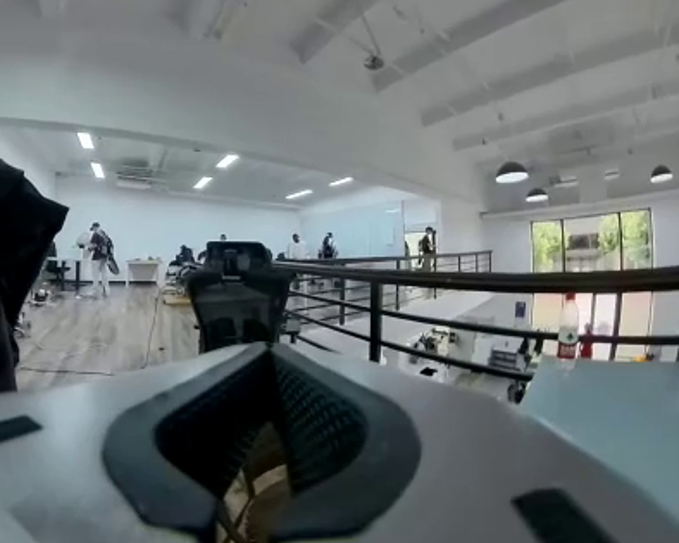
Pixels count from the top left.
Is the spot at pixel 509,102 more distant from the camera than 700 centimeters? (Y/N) N.
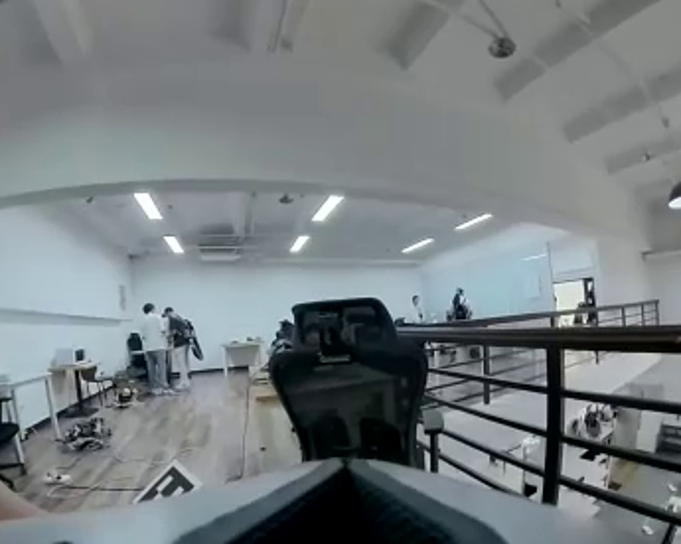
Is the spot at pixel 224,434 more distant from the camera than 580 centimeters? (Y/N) N.
